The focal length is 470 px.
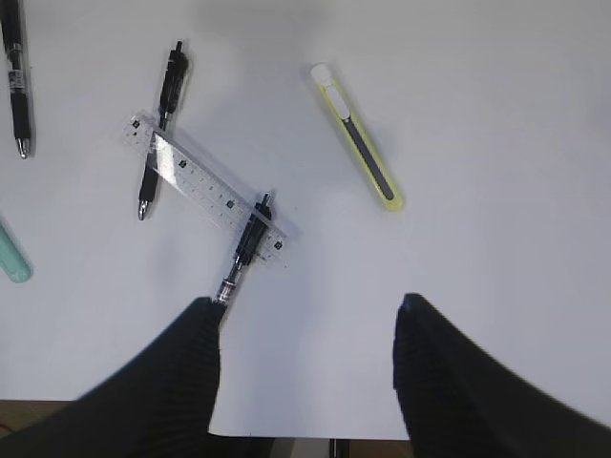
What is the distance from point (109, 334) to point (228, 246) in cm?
12.0

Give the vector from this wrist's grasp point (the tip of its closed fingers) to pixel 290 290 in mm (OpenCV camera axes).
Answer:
(-12, 37, 247)

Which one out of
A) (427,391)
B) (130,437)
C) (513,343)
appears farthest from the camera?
(513,343)

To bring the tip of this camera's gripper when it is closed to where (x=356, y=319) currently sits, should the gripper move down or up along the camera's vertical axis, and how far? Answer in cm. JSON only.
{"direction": "down", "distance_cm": 5.8}

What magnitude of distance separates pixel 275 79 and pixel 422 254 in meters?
0.180

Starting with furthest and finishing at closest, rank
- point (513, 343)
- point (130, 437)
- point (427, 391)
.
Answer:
1. point (513, 343)
2. point (427, 391)
3. point (130, 437)

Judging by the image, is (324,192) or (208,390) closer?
(208,390)

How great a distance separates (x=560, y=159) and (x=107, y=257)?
36.1cm

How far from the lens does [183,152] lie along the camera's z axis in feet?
1.218

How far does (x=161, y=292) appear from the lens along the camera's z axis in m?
0.378

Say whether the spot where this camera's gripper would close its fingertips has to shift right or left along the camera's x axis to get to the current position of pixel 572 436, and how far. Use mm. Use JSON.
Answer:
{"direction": "right", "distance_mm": 36}

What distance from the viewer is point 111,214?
38.5 cm

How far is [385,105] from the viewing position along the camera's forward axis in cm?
36.7

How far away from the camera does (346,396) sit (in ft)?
1.182

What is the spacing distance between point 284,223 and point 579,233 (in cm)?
22.0

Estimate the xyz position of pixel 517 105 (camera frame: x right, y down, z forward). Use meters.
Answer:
(0.159, -0.080, 0.357)

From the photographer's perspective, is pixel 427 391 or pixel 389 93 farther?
pixel 389 93

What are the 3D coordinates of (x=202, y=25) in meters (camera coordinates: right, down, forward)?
(-0.085, -0.152, 0.385)

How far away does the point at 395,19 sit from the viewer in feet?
1.210

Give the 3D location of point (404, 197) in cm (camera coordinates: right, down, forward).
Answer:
(7.5, -1.1, 36.3)

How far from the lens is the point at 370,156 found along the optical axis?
359mm

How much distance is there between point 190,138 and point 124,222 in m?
0.087

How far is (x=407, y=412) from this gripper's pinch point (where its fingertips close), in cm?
3.4

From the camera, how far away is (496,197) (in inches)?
14.02

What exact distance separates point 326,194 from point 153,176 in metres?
0.139

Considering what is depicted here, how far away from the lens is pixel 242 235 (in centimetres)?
36.5
